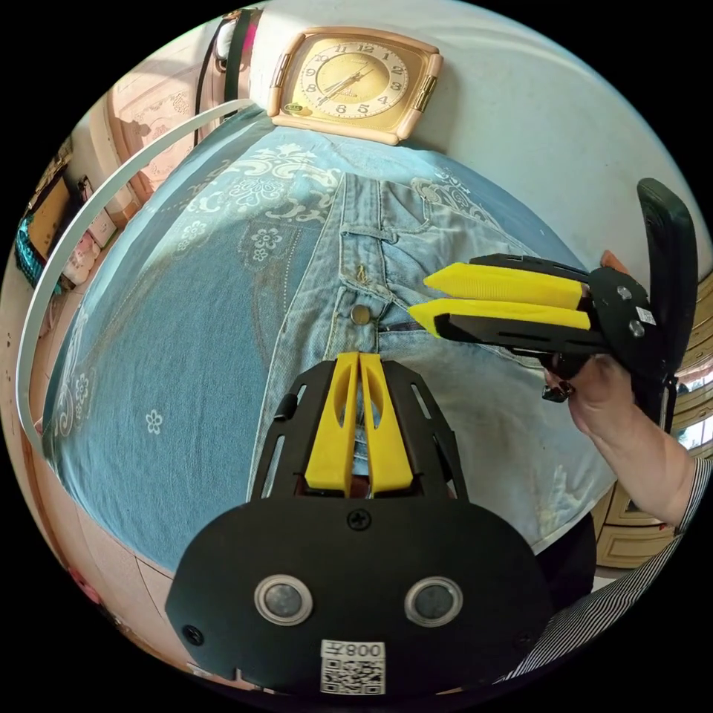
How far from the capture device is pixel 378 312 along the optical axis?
0.236m

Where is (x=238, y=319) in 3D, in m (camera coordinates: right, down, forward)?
(-0.138, -0.048, 0.210)

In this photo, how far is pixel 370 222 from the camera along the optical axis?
267mm

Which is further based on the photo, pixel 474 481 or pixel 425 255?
pixel 425 255

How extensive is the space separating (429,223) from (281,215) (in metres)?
0.242

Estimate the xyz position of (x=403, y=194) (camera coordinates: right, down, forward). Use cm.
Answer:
(7.8, -30.3, 30.2)

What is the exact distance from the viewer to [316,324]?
0.729 feet

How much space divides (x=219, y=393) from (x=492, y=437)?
32.7 centimetres

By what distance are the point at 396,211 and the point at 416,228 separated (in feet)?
0.144

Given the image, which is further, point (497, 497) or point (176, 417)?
point (497, 497)

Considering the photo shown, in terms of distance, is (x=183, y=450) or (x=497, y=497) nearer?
(x=183, y=450)

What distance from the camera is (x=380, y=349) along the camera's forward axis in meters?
0.231

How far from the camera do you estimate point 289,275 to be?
23.8cm

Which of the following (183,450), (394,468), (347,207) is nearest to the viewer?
(394,468)

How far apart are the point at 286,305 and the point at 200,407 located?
0.148m

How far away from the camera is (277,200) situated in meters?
0.264

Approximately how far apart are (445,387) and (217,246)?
0.358m

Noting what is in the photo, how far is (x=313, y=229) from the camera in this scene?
0.863 feet

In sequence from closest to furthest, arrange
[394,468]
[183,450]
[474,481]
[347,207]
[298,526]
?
1. [298,526]
2. [394,468]
3. [183,450]
4. [474,481]
5. [347,207]

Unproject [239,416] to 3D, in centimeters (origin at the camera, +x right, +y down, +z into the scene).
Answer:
(-12.3, 5.5, 18.8)

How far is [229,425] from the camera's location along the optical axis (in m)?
0.183

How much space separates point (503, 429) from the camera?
23.5 centimetres

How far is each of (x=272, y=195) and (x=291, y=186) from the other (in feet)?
0.144
